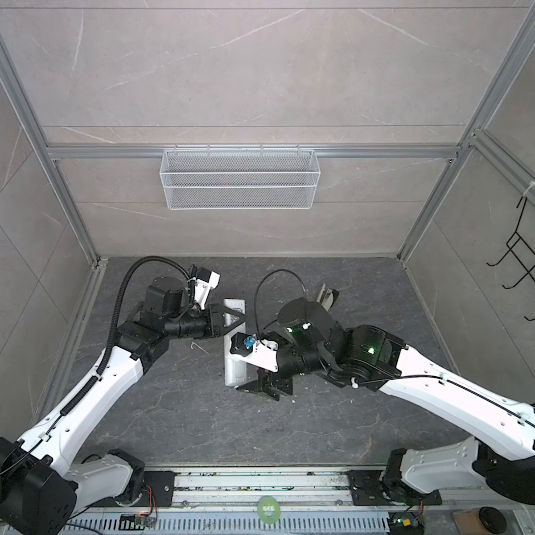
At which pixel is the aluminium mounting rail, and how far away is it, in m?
(191, 489), 0.763 m
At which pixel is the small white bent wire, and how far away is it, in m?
(192, 342), 0.999 m
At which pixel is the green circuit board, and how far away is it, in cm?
(405, 522), 71.5 cm
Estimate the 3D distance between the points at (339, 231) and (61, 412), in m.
1.035
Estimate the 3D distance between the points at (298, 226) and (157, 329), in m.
0.744
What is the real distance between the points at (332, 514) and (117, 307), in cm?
65.6
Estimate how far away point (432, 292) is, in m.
1.098
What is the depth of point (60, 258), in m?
1.049
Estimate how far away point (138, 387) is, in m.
0.911
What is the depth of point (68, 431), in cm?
42.4
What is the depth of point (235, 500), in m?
0.742
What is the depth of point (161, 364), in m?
0.957
